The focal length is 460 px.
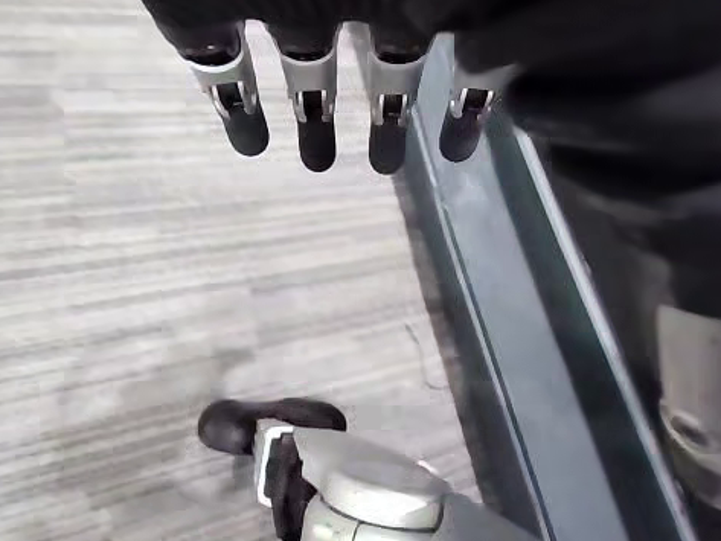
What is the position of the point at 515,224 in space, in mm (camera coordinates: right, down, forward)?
(215, -63, 637)

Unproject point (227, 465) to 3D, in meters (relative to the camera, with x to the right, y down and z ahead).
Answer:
(-0.161, 0.238, 0.572)

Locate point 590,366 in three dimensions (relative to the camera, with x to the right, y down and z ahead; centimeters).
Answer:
(30.1, 12.5, 60.2)

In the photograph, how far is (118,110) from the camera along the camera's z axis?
658 millimetres

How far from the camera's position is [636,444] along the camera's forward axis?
58.6 centimetres

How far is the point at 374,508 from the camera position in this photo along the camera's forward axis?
0.259 metres

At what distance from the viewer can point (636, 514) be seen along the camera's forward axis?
1.814ft

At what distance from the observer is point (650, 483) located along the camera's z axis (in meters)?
0.574

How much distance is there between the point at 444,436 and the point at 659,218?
639 millimetres

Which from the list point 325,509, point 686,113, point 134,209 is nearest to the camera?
point 686,113

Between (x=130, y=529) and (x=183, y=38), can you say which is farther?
(x=130, y=529)

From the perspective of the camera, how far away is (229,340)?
0.615 meters

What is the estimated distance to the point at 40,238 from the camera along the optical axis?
583 mm

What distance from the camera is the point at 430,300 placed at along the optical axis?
71.6 cm

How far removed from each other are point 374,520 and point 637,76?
0.848ft

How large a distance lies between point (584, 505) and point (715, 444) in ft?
1.667

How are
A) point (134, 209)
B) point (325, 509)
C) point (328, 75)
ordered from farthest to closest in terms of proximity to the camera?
point (134, 209) > point (325, 509) > point (328, 75)

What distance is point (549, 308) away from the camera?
0.612 meters

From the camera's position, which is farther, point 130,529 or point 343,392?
point 343,392

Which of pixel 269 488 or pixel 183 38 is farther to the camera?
pixel 269 488

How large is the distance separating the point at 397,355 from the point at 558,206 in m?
0.314

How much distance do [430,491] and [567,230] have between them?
0.494 m

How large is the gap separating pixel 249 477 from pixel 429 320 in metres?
0.327
